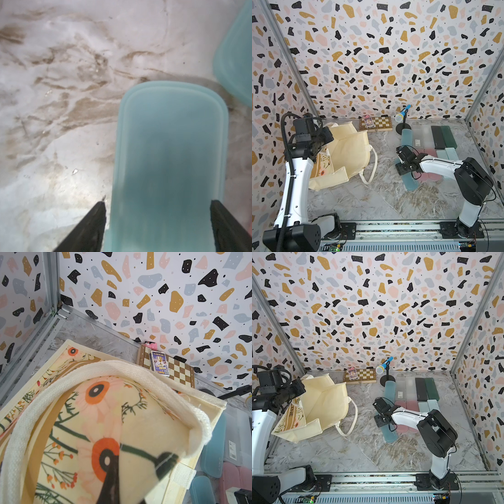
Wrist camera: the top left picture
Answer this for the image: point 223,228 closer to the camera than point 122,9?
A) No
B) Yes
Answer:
B)
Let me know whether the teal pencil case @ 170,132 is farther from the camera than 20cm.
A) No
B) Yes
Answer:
A)
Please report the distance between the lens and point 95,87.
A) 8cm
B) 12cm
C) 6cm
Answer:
B)
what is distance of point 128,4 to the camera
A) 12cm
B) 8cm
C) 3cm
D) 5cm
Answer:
A)
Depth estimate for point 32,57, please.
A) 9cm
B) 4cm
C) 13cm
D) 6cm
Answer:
C)
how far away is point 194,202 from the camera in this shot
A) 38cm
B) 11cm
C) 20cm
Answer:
B)
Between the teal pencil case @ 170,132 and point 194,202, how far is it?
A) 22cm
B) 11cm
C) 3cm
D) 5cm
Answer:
D)
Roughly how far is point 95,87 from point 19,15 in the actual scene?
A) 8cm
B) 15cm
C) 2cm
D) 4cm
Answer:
A)
